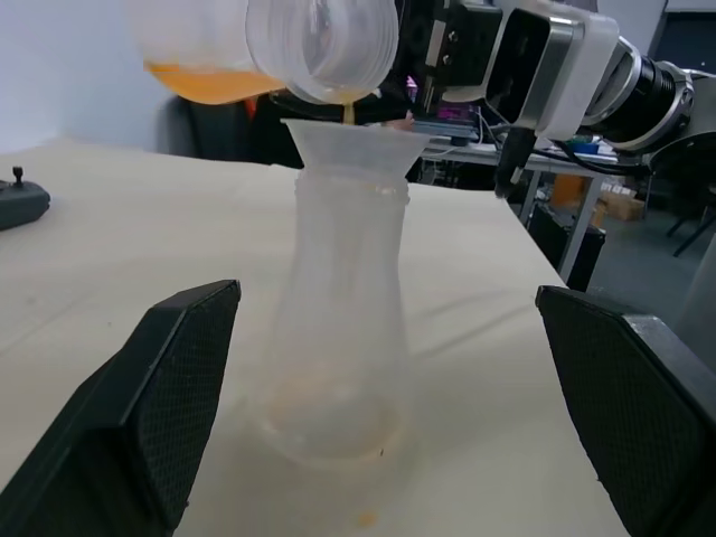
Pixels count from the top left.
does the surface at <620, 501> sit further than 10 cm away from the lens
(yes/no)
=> No
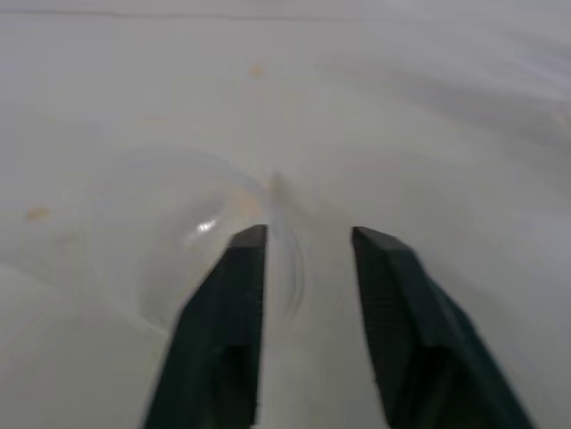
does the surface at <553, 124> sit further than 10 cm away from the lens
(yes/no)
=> Yes
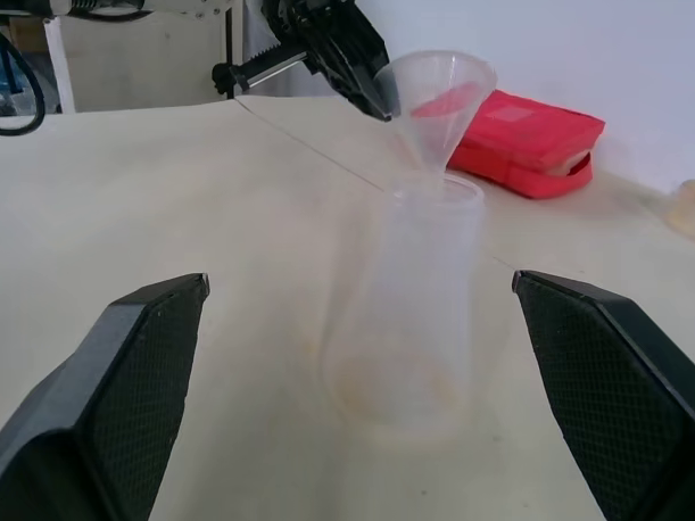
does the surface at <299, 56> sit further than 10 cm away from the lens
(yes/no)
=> Yes
